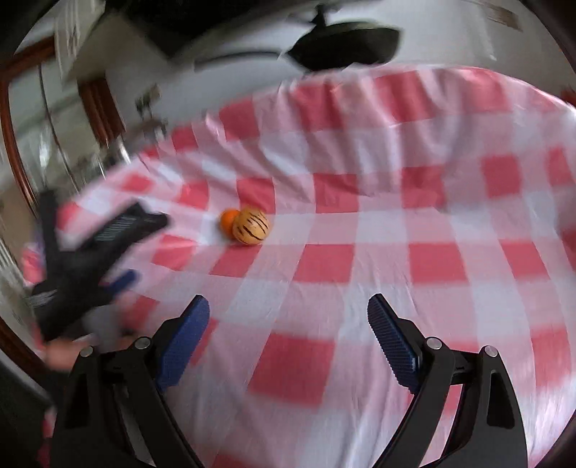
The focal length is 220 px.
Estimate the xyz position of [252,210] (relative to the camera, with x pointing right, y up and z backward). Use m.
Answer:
(-0.046, 0.037, -0.277)

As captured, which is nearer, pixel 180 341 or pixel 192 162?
pixel 180 341

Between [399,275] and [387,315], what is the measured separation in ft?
0.36

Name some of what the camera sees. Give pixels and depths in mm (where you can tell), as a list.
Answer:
- tablecloth (396, 223): 233 mm
- plain fruit (228, 219): 292 mm
- wooden-framed door (101, 108)

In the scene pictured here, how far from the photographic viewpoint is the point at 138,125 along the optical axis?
2.369ft

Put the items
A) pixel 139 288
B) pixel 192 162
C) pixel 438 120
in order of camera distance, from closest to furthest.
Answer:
pixel 438 120
pixel 139 288
pixel 192 162

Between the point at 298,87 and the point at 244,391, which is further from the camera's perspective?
the point at 298,87

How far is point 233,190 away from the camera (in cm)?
31.9

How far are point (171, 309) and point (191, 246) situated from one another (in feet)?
0.36

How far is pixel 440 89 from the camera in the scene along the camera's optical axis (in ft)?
0.48

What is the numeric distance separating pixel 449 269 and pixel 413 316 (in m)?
0.06

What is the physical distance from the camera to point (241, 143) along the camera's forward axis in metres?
0.27

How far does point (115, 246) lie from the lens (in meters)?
0.12

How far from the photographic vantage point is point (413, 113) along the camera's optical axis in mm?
180

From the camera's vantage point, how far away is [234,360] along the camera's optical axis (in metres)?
0.16

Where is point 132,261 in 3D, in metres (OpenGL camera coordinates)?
(-0.226, -0.033, -0.261)

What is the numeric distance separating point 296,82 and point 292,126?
0.06 metres

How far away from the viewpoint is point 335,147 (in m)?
0.24
